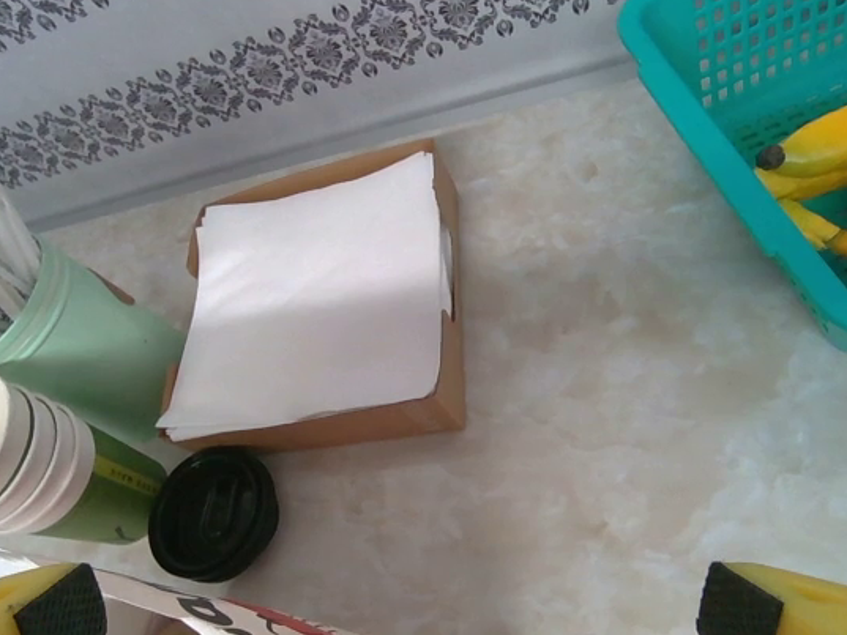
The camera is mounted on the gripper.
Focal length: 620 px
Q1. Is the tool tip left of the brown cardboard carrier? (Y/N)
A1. Y

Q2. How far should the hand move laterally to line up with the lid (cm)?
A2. 12.6 centimeters to the left

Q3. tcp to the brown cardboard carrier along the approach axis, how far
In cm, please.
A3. approximately 25.9 centimeters

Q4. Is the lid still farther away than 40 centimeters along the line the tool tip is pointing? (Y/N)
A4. N

